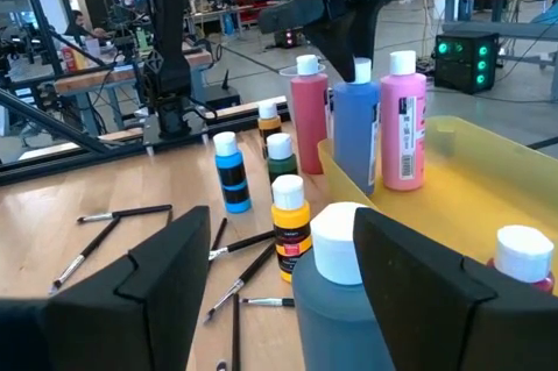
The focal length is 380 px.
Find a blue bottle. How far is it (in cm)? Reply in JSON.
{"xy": [354, 95], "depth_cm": 40.6}
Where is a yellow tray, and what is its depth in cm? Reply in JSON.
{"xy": [498, 185], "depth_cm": 42.7}
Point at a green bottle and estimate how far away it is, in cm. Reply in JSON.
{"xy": [282, 159], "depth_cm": 42.1}
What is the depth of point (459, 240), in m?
0.37
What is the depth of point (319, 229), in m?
0.15
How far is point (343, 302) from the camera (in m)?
0.15
